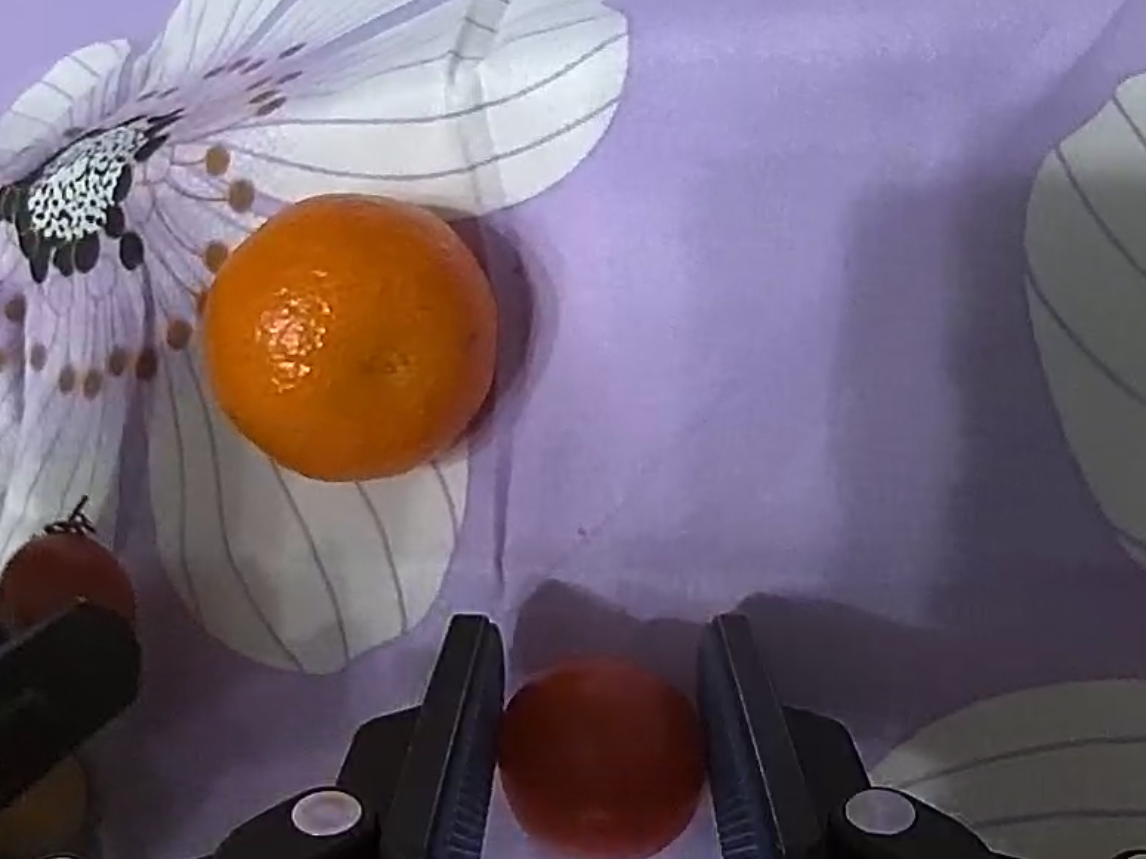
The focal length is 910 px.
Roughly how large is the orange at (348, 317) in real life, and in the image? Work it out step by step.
Real size: about 4.2 cm
Edges: (348, 195), (348, 479)
Apparent size = 479 - 195 = 284 px
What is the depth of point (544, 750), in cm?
10.7
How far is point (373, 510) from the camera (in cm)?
15.1
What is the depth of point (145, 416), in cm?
16.8
